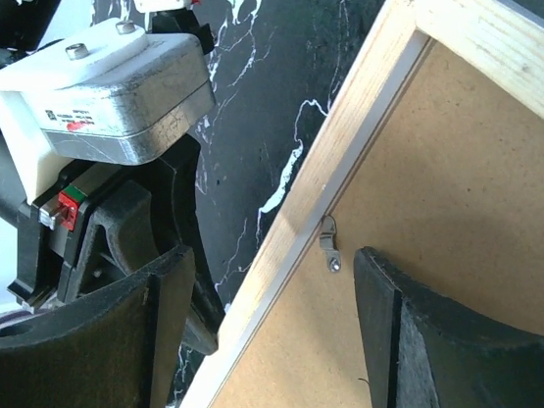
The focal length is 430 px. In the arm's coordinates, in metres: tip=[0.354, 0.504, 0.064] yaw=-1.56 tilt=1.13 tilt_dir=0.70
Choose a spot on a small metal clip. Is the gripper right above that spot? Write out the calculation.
Small metal clip: at (328, 225)
Spot straight below the gripper: (325, 246)
Error right in the image: about 0.002 m
Error up in the image: about 0.008 m
Image right, in the arm's axes = (cos(yaw), sin(yaw)) = (cos(-1.56), sin(-1.56)) = (0.011, -1.000)
Image up, in the arm's axes = (-sin(yaw), cos(yaw)) = (1.000, 0.011)
Move = error right * image right + error up * image up = 0.002 * (0.011, -1.000) + 0.008 * (1.000, 0.011) = (0.008, -0.002) m
New position = tip + move = (0.354, 0.504) + (0.008, -0.002) = (0.362, 0.502) m
Distance to move = sqrt(0.008^2 + (-0.002)^2) = 0.008 m
Lined up (within 0.02 m)? 0.008 < 0.02, so yes
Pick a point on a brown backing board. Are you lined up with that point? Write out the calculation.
Brown backing board: at (493, 210)
Spot straight below the gripper: (325, 246)
Error right in the image: about 0.064 m
Error up in the image: about 0.019 m
Image right, in the arm's axes = (cos(yaw), sin(yaw)) = (cos(-1.56), sin(-1.56)) = (0.011, -1.000)
Image up, in the arm's axes = (-sin(yaw), cos(yaw)) = (1.000, 0.011)
Move = error right * image right + error up * image up = 0.064 * (0.011, -1.000) + 0.019 * (1.000, 0.011) = (0.020, -0.064) m
New position = tip + move = (0.354, 0.504) + (0.020, -0.064) = (0.374, 0.440) m
Distance to move = sqrt(0.020^2 + (-0.064)^2) = 0.067 m
Lined up (within 0.02 m)? 0.067 >= 0.02, so no
